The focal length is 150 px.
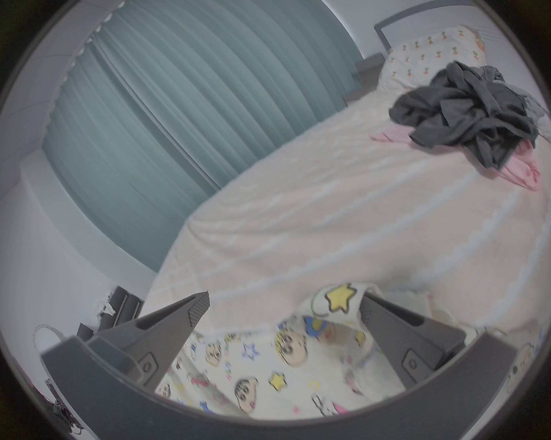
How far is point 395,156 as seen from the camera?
0.759 feet

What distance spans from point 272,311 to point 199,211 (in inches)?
38.98

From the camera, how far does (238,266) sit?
0.977 ft

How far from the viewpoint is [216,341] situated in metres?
0.19

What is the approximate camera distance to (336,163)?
13.46 inches

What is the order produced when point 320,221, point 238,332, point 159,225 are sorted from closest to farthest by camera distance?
point 238,332 → point 320,221 → point 159,225

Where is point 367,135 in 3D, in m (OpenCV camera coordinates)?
(0.268, -0.247, 0.352)

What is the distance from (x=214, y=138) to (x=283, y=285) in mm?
1163

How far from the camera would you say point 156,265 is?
161.0 centimetres

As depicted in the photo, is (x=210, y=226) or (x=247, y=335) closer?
(x=247, y=335)

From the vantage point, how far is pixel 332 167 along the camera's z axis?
344 mm

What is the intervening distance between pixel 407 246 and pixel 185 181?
1399mm

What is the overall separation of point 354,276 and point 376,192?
0.474 ft

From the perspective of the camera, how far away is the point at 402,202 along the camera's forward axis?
0.558 feet

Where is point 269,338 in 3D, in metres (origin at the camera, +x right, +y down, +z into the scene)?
(-0.008, 0.150, 0.158)

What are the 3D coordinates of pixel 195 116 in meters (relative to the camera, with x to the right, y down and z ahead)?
(-0.593, -0.767, 0.871)

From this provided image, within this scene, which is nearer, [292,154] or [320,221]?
[320,221]

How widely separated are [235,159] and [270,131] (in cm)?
34.7

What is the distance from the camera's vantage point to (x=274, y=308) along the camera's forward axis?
0.19m

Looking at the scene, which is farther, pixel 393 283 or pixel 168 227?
pixel 168 227

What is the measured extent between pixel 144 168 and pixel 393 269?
1.61 metres

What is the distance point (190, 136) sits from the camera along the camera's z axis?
3.102ft

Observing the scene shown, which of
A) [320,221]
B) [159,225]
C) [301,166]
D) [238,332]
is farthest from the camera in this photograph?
[159,225]
